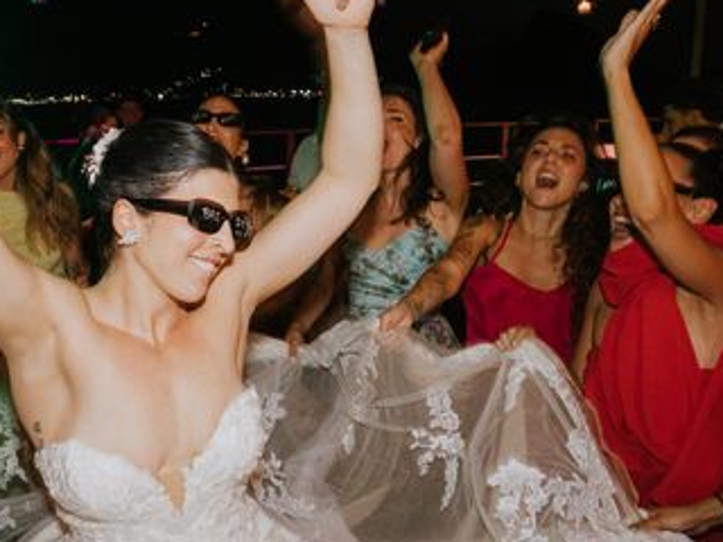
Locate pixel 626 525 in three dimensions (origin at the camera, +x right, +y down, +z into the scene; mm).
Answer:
(565, 557, 1821)

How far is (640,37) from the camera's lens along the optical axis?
246cm

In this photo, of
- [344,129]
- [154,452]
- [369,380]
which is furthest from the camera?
[369,380]

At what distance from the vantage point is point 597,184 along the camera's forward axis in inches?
134

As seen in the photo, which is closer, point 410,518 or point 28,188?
point 410,518

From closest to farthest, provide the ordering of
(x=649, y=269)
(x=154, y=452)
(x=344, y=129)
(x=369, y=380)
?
1. (x=154, y=452)
2. (x=344, y=129)
3. (x=369, y=380)
4. (x=649, y=269)

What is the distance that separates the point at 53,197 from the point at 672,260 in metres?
2.65

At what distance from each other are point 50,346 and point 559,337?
223cm

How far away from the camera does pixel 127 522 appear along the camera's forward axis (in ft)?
4.87

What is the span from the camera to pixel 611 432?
102 inches

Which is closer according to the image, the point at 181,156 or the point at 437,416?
the point at 181,156

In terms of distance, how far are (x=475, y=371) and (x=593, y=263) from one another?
138cm

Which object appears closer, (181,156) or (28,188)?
(181,156)

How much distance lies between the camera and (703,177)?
106 inches

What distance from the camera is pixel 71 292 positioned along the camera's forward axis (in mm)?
1571

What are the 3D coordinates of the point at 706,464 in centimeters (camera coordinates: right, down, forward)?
(95, 55, 241)

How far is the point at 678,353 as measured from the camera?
8.16 feet

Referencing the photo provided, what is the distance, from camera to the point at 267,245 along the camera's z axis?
1940 mm

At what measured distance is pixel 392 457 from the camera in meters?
2.07

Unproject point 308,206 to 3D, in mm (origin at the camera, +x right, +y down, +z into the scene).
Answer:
(-134, -154, 1914)

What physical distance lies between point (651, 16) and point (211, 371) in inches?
65.1

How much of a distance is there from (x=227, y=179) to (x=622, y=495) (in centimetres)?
113

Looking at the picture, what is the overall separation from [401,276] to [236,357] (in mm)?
1712
